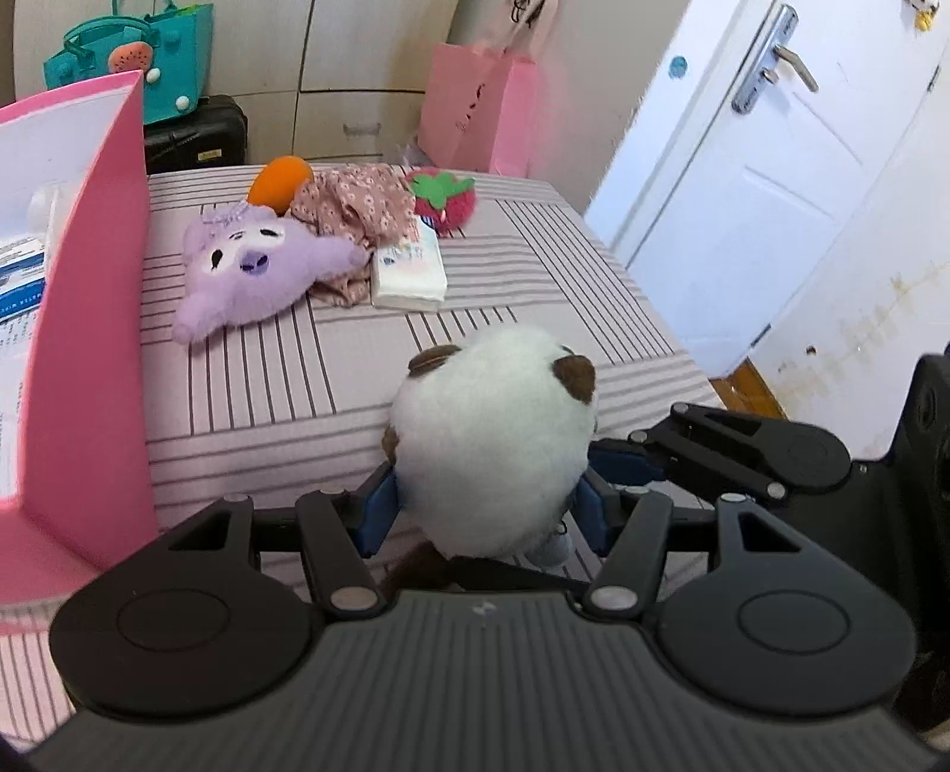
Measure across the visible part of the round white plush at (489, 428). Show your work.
True size ≈ 7.0 cm
Endpoints: (488, 329), (491, 558)
Apparent size = √((491 − 488)² + (558 − 329)²) = 229 px
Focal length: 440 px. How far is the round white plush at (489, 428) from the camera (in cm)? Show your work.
Depth = focal length × true size / apparent size = 440 × 7.0 / 229 = 13.4 cm
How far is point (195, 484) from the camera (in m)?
0.157
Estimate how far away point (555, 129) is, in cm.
65.5
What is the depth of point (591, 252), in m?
0.382
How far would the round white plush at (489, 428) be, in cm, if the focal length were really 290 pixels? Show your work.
Depth = focal length × true size / apparent size = 290 × 7.0 / 229 = 8.9 cm
